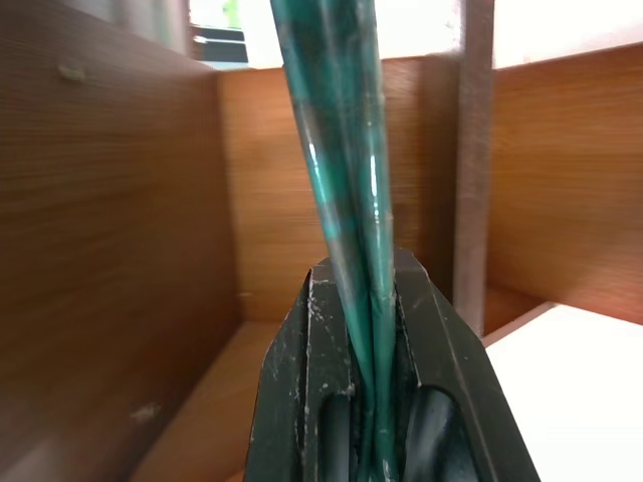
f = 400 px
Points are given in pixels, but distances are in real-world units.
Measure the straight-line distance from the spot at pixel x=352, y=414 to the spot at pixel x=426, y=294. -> Roughly 1.0 inches in a straight line.
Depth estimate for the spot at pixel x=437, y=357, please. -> Approximately 2.4 inches.
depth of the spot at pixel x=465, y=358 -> Close to 2.5 inches.
